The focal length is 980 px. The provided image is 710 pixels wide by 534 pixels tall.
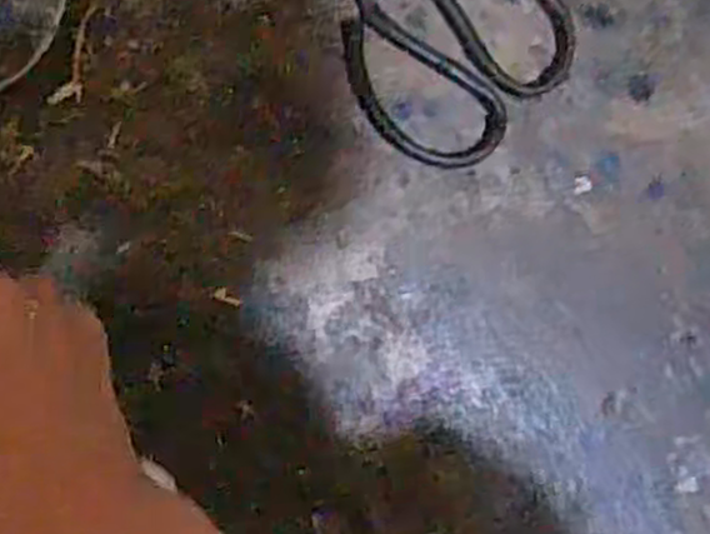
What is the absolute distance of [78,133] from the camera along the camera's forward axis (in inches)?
17.87

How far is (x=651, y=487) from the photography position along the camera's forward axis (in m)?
0.487

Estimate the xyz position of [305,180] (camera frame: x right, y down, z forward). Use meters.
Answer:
(-0.024, -0.041, 0.466)

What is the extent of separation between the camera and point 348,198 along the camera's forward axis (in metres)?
0.469

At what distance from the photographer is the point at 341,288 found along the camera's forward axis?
470mm

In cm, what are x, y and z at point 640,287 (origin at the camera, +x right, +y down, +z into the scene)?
(13.4, 0.9, 48.9)

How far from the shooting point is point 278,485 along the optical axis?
45.7cm

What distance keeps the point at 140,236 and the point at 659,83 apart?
10.27 inches

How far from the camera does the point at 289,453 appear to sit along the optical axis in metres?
0.460

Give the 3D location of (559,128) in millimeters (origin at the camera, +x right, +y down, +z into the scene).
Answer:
(97, -67, 483)

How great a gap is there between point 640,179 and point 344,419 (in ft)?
0.597

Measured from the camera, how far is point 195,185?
46.1 centimetres

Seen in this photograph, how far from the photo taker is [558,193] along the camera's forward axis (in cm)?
48.4

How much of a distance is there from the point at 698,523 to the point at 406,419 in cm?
14.4

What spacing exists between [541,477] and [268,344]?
0.142 m

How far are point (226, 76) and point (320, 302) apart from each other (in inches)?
4.56

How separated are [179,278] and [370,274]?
0.297ft

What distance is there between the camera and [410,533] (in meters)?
0.468

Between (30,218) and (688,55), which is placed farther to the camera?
(688,55)
